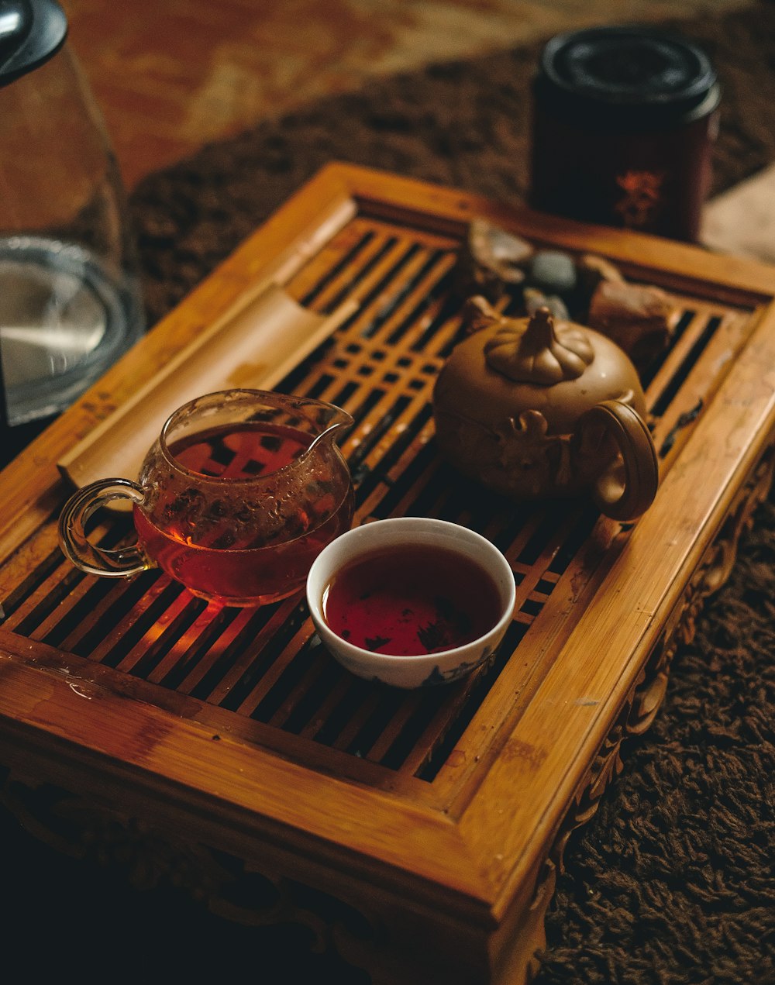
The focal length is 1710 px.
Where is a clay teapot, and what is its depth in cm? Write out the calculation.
Location: (545, 413)
Edges: (453, 352), (658, 483)
Apparent size = sqrt((658 - 453)**2 + (483 - 352)**2) = 243 px
Physical size ~ 9.9 cm
Distance from the camera = focal length * physical size / apparent size = 1710 * 9.9 / 243 = 69.7 cm
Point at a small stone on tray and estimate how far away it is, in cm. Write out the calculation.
Location: (632, 318)
Edges: (597, 286), (664, 349)
Apparent size = sqrt((664 - 597)**2 + (349 - 286)**2) = 92 px
Physical size ~ 4.2 cm
Distance from the camera = focal length * physical size / apparent size = 1710 * 4.2 / 92 = 78.1 cm
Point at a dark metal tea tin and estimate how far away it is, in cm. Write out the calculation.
Location: (625, 130)
Edges: (604, 28), (644, 231)
Apparent size = sqrt((644 - 604)**2 + (231 - 28)**2) = 207 px
Physical size ~ 11.0 cm
Distance from the camera = focal length * physical size / apparent size = 1710 * 11.0 / 207 = 90.9 cm
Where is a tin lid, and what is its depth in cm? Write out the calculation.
Location: (626, 78)
Edges: (538, 70), (717, 84)
Apparent size = sqrt((717 - 538)**2 + (84 - 70)**2) = 180 px
Physical size ~ 9.5 cm
Distance from the camera = focal length * physical size / apparent size = 1710 * 9.5 / 180 = 90.2 cm
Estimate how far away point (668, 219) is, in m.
0.93
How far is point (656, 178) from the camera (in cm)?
91.1
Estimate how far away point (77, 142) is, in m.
0.99
